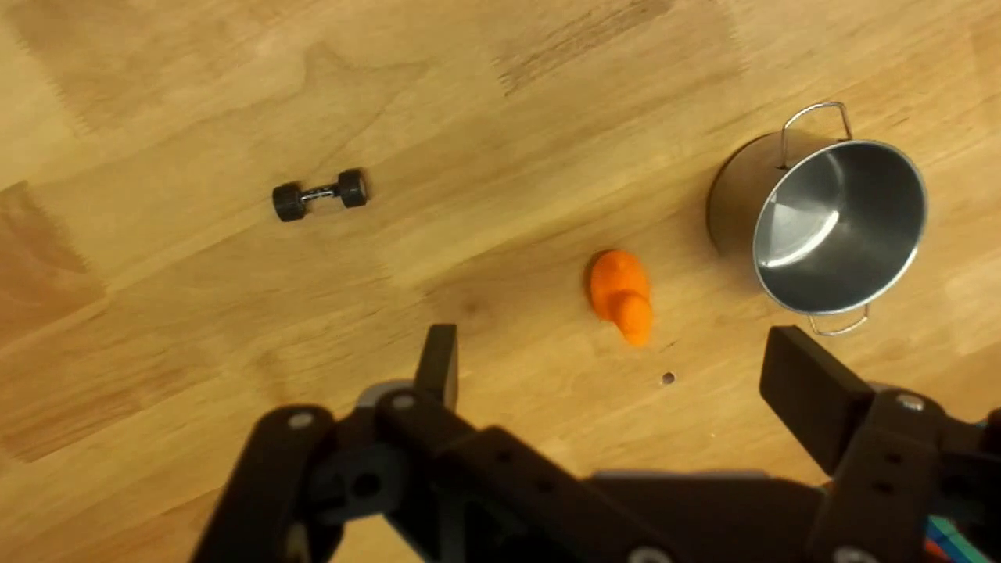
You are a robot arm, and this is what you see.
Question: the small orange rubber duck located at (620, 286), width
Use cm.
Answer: About 3.5 centimetres

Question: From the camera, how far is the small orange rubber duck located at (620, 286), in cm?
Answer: About 34.4 centimetres

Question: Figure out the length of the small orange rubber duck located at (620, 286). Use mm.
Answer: About 54 millimetres

